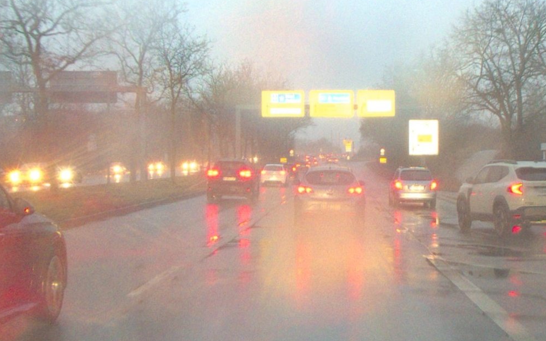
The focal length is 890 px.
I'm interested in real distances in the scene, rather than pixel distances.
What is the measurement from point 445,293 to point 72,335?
216 ft

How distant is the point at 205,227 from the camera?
72.8 m

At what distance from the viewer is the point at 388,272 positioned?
7231 centimetres

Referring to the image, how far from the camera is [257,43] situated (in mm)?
72501

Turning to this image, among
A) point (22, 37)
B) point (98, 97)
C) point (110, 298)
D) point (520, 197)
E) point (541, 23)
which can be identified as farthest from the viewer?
point (98, 97)

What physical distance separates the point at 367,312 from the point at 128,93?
32.7 metres

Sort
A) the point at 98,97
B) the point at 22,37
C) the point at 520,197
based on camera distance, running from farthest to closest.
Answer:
the point at 98,97
the point at 22,37
the point at 520,197

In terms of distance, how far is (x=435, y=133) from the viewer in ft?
237

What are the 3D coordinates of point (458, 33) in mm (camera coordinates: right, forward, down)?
(15021, 71130, -10598)

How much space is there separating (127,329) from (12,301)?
122 centimetres

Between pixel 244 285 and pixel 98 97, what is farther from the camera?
pixel 244 285

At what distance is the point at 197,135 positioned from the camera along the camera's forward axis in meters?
72.7

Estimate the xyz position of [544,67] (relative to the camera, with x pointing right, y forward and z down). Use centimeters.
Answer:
(1327, 4258, -482)

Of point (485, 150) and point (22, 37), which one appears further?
point (485, 150)

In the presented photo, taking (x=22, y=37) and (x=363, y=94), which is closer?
(x=22, y=37)

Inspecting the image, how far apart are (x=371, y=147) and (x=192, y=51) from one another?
19971mm

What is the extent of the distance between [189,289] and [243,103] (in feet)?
204

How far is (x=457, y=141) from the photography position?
7187 centimetres

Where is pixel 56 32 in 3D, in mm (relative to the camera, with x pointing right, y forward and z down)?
(-8345, 35193, -5095)

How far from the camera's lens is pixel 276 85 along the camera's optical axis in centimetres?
7286

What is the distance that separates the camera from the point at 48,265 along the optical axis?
323 inches

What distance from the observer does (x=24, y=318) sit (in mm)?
7544

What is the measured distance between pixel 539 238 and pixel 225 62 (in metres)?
56.1
